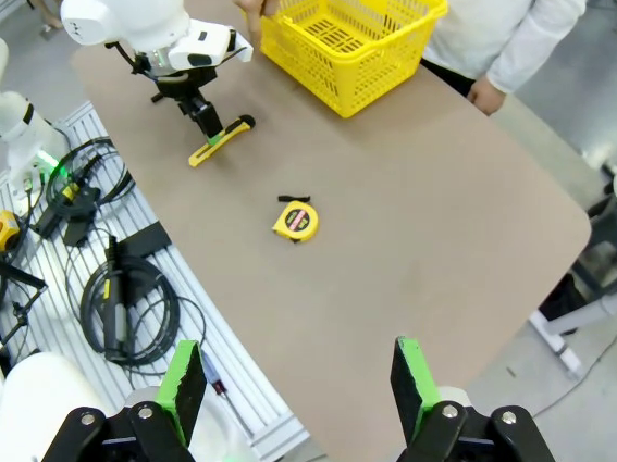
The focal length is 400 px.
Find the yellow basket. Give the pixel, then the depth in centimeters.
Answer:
[380,70], 62.3 centimeters

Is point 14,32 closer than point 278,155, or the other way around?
point 278,155

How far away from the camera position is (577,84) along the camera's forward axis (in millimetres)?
1656

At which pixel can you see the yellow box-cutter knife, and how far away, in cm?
[220,140], 69.4 cm

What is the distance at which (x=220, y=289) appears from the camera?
62.6 centimetres

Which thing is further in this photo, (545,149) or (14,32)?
(14,32)

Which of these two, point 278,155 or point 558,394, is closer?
point 278,155

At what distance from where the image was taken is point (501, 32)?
629 mm

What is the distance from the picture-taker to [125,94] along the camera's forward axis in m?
0.87

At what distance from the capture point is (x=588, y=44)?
1.74 metres

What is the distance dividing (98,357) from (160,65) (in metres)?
0.62

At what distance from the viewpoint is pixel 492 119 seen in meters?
1.65

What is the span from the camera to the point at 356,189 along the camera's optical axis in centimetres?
64.7

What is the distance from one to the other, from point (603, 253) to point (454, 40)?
1289 mm

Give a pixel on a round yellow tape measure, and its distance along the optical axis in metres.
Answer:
(296, 220), 0.627 metres

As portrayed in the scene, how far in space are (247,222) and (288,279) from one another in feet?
0.42

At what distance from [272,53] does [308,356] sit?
58.4 cm

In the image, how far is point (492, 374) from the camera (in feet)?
4.47

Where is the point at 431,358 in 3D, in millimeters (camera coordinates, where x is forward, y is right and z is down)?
(520, 174, 177)

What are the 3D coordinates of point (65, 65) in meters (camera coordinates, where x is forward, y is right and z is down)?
(2.361, -1.765, -1.229)
